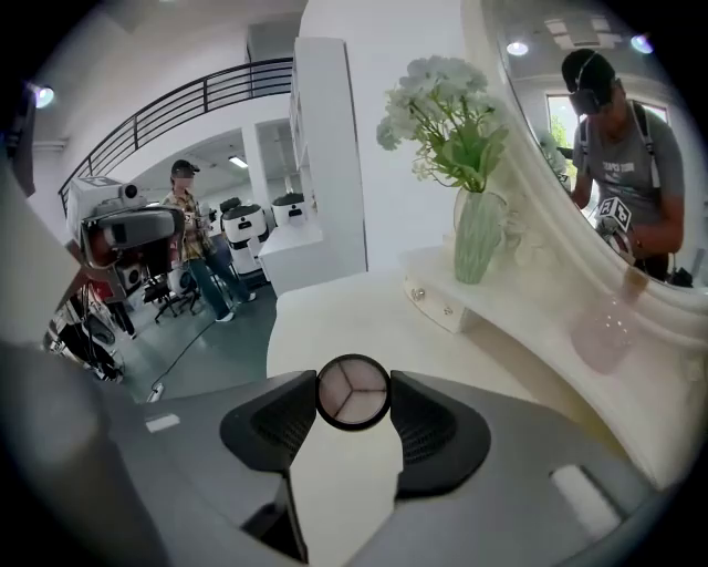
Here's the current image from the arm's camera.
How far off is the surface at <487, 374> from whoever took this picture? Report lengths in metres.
about 0.181 metres

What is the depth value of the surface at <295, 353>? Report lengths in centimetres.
about 26.5 centimetres

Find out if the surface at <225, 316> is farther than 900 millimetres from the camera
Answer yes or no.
yes

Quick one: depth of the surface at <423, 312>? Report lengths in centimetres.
about 30.9 centimetres

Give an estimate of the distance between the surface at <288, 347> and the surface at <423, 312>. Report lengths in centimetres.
about 26.0 centimetres

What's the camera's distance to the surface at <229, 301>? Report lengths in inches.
about 74.4 inches

